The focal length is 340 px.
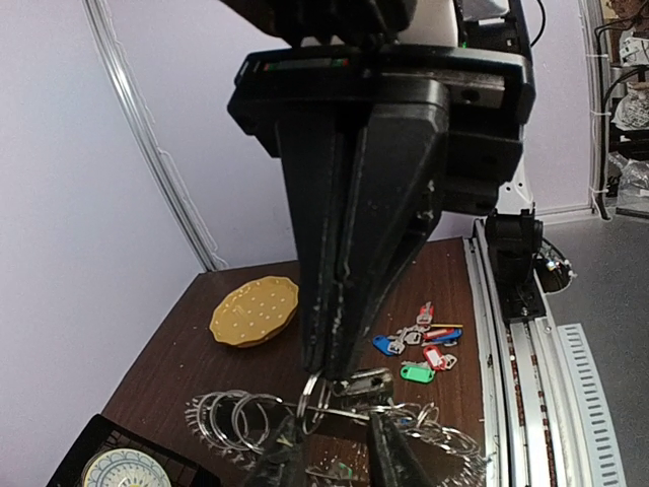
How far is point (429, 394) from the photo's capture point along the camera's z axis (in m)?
0.413

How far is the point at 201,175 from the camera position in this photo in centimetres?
80.8

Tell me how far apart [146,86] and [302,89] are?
0.838 metres

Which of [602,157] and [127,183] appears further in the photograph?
[127,183]

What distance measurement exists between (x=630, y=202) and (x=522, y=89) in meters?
0.765

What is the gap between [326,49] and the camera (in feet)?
0.313

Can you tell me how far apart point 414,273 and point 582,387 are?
0.372m

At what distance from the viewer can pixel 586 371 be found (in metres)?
0.342

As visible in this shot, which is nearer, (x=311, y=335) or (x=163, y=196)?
(x=311, y=335)

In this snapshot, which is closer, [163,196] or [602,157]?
[602,157]

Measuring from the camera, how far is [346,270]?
89 mm

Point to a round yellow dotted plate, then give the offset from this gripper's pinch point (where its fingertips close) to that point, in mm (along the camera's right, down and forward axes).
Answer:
(254, 309), offset (-165, 62, 583)

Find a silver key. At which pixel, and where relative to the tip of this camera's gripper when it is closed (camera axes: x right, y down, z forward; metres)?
(397,346), offset (0.093, 0.088, 0.403)

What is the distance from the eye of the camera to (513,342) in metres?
0.432

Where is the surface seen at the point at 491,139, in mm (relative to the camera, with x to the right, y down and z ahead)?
(49, -36, 95)

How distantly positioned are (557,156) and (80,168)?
101.4cm

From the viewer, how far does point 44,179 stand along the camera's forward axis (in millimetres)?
503

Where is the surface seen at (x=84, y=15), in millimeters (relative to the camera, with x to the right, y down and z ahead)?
(-629, -598, 552)

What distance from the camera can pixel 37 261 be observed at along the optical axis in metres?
0.480
